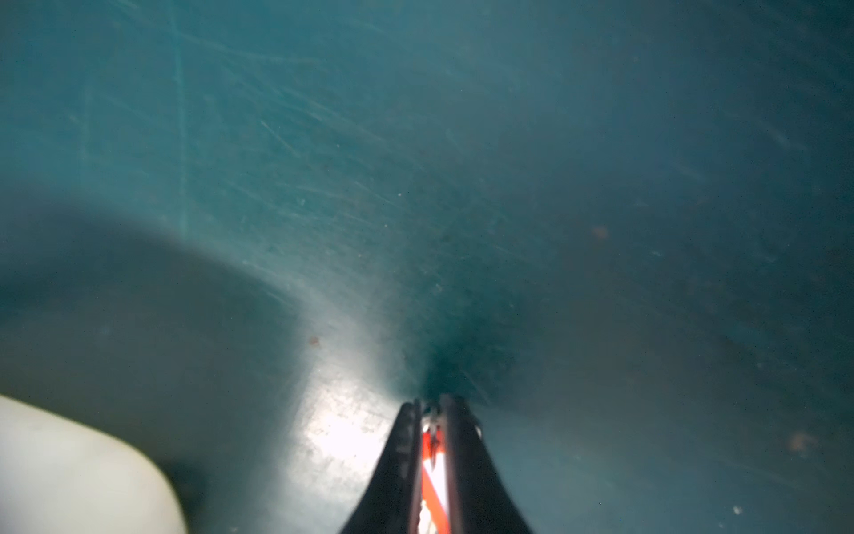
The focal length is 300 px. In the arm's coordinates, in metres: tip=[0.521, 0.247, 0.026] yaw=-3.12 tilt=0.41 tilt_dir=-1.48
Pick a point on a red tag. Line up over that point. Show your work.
Red tag: at (432, 461)
Going straight down, the gripper lands at: (439, 423)
Offset right in the picture: about -0.002 m
Offset up in the picture: about -0.006 m
Picture right, in the arm's axes = (cos(yaw), sin(yaw)) = (cos(-3.12), sin(-3.12)) = (-1.000, -0.022)
Picture up, in the arm's axes = (-sin(yaw), cos(yaw)) = (0.022, -1.000)
Move = offset right * picture right + offset up * picture up = -0.002 * (-1.000, -0.022) + (-0.006) * (0.022, -1.000) = (0.002, 0.006) m
Target = tip + move = (0.521, 0.247) + (0.002, 0.006) = (0.523, 0.253) m
Length of the move = sqrt(0.002^2 + 0.006^2) = 0.006 m
Already lined up (within 0.02 m)? 0.006 < 0.02, so yes
